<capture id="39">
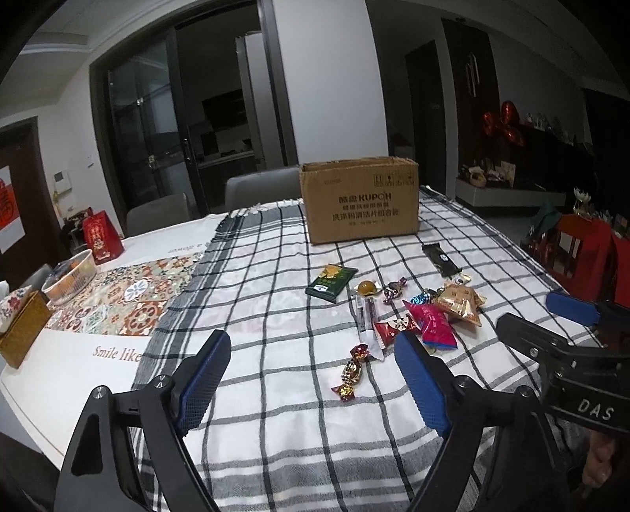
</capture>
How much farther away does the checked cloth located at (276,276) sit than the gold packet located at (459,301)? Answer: 17.3 centimeters.
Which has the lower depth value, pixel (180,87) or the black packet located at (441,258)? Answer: The black packet located at (441,258).
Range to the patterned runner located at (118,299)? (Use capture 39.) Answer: 43.6 centimeters.
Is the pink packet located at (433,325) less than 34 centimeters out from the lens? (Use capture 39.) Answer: Yes.
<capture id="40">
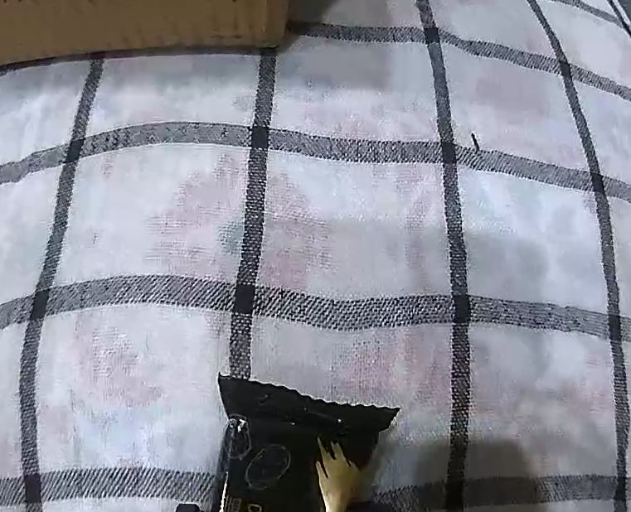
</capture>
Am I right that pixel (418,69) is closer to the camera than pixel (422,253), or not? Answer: No.
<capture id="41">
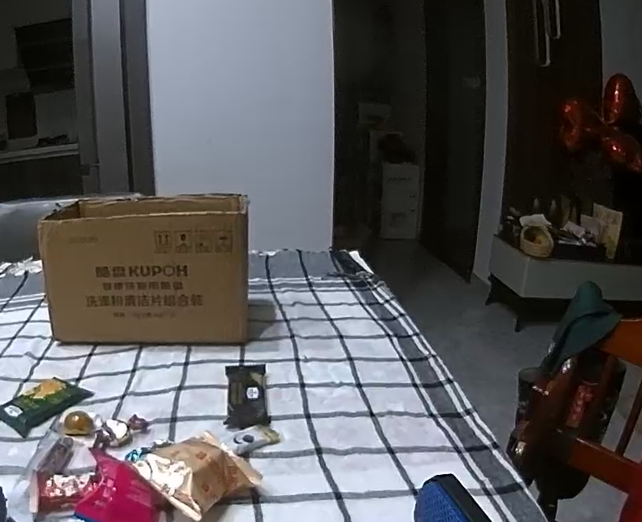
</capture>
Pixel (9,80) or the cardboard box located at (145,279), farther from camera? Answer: Pixel (9,80).
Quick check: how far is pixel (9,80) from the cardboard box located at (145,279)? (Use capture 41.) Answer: 386.1 centimeters.
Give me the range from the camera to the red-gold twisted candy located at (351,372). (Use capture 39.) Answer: 22.5 centimeters.
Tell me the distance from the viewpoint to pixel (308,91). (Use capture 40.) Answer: 16.5 centimeters.
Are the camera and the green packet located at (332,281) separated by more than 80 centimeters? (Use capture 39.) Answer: No.
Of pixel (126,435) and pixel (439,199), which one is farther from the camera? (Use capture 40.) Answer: Pixel (439,199).
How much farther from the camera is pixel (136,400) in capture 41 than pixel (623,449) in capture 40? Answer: 30.3 centimeters.
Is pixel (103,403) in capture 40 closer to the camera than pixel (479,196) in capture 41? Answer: Yes.
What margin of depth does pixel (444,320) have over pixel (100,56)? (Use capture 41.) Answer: 91.8 centimeters.
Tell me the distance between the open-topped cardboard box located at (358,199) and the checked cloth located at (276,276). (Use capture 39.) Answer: 21.1 centimeters.
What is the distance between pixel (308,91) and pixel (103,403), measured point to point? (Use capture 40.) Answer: 11.6 centimeters.
